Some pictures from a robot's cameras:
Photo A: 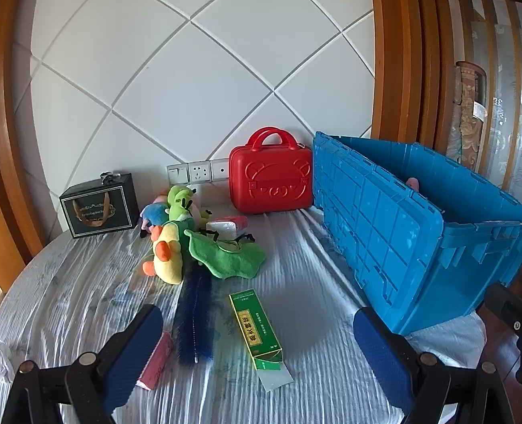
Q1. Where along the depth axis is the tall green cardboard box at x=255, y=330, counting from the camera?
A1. That's 40 cm.

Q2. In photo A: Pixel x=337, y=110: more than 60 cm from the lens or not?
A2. yes

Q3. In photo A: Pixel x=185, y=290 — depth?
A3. 53 cm from the camera.

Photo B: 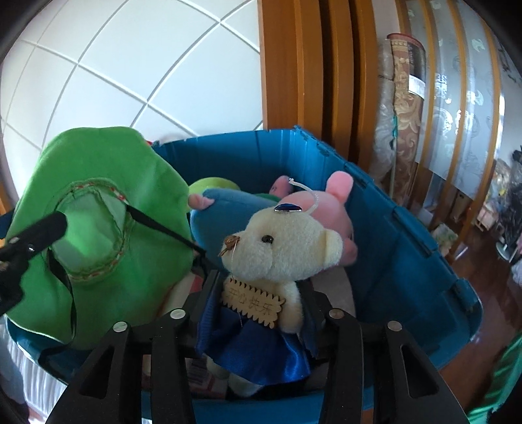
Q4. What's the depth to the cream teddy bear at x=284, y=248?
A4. 9 cm or so.

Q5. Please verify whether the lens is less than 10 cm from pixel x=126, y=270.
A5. no

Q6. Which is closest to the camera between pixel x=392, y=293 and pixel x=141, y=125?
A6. Pixel x=392, y=293 is nearer.

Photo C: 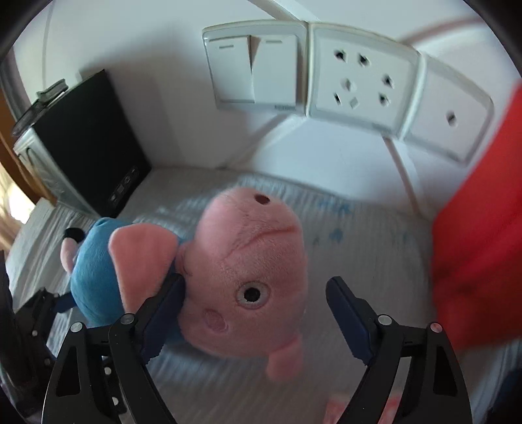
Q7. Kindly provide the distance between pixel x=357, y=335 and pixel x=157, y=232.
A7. Straight line: 12 cm.

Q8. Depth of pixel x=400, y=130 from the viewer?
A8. It's roughly 14 cm from the lens.

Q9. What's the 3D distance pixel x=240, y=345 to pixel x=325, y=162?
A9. Straight line: 19 cm.

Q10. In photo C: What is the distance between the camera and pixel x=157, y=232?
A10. The depth is 11 cm.

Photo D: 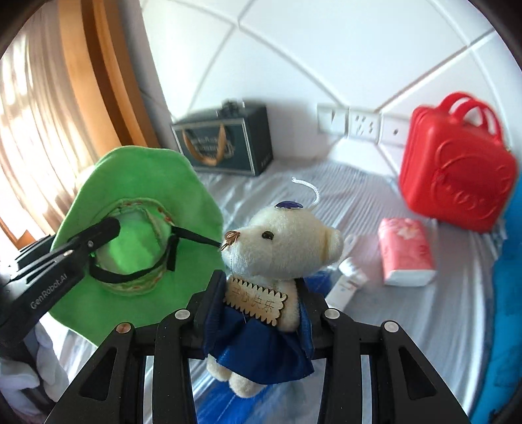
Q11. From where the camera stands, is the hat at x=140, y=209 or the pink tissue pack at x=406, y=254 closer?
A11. The hat is nearer the lens.

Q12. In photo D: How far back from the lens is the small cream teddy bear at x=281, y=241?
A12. About 9 cm.

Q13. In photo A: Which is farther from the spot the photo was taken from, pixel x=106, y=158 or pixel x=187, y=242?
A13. I think pixel x=106, y=158.

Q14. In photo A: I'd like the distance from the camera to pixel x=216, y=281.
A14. It's 58 cm away.

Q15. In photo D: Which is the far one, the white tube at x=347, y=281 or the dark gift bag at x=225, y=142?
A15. The dark gift bag is the more distant one.

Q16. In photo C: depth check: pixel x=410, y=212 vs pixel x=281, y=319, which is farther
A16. Pixel x=410, y=212, I'd say.

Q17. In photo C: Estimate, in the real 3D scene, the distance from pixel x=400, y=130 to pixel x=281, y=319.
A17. Looks like 19 cm.

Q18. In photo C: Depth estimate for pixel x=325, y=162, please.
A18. Roughly 21 cm from the viewpoint.

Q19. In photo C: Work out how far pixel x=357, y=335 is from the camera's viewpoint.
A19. Estimated at 7 cm.

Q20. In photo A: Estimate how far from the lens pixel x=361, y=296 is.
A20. About 51 cm from the camera.

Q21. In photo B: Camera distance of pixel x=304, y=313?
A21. Somewhere near 8 cm.

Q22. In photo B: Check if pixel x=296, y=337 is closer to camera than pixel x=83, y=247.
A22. yes

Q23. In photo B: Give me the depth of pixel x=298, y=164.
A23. Roughly 48 cm.

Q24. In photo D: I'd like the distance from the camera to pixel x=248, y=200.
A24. Somewhere near 49 cm.

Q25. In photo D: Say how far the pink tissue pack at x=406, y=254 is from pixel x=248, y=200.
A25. Estimated: 36 cm.

